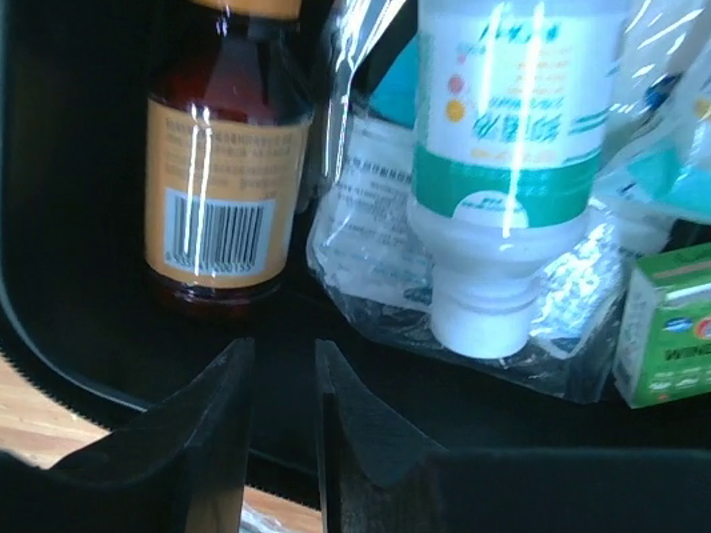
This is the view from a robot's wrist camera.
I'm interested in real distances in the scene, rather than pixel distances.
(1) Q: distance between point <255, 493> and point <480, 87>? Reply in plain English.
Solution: roughly 21.8 cm
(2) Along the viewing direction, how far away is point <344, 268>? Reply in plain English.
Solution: I'd say 17.6 cm.
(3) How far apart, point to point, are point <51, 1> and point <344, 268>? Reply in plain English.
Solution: Around 10.3 cm.
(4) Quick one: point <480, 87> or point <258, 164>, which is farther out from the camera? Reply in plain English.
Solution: I'd go with point <258, 164>.
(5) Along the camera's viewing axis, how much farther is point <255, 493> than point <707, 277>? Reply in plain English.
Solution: 10.9 cm, approximately.
